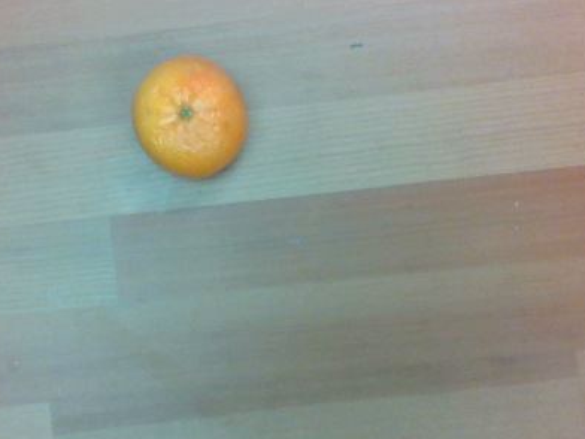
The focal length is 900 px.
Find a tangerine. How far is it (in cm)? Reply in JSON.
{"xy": [190, 117], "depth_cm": 38.2}
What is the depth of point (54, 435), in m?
0.406
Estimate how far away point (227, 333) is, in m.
0.408
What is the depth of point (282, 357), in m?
0.407
